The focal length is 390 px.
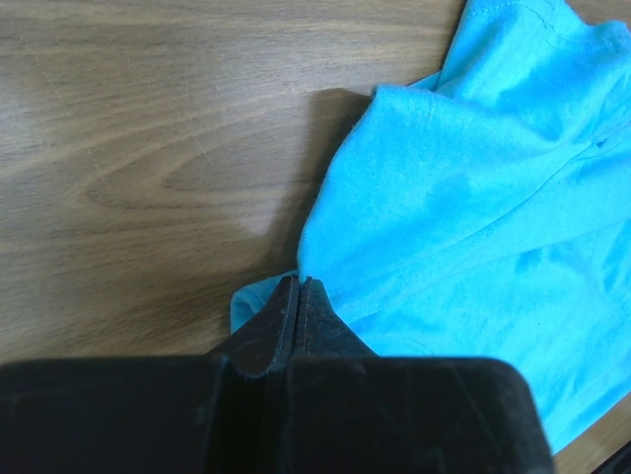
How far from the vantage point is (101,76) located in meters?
0.112

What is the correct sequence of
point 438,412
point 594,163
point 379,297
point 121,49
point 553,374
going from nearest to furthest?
point 438,412
point 121,49
point 379,297
point 594,163
point 553,374

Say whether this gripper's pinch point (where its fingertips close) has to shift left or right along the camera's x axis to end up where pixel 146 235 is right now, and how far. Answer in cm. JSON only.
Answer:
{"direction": "left", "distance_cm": 5.3}

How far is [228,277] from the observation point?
150 millimetres

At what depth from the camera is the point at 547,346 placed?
0.276 meters

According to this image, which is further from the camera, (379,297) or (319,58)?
(379,297)

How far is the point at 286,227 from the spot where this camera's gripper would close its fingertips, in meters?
0.024

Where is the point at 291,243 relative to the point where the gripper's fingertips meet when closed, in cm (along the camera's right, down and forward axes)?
(-0.5, -1.6, 1.0)

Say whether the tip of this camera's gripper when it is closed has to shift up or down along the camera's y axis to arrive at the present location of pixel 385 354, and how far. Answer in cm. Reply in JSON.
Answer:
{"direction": "down", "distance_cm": 4.0}

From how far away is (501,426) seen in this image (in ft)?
0.099

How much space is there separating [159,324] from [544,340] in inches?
10.19

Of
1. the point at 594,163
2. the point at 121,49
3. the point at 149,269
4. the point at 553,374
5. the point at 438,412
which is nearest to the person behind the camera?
the point at 438,412

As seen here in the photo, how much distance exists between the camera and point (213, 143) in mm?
133

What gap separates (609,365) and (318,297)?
34.1 cm

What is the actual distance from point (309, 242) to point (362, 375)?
0.401ft

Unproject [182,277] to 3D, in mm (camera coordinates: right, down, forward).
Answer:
(-50, 13, 141)

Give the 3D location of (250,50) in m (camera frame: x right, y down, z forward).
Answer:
(-0.023, -0.065, 0.130)

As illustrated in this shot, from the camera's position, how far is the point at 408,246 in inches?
6.99

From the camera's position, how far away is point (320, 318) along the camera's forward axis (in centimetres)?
9.9

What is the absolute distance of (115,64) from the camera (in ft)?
0.370

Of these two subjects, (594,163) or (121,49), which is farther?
(594,163)

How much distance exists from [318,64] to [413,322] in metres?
0.133

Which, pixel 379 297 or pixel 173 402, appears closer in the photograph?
pixel 173 402

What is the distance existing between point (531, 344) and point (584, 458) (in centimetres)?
24.8

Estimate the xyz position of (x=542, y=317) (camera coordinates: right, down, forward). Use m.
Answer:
(0.154, 0.051, 0.263)

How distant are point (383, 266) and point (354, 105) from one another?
70 mm

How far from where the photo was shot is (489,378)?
3.3 cm
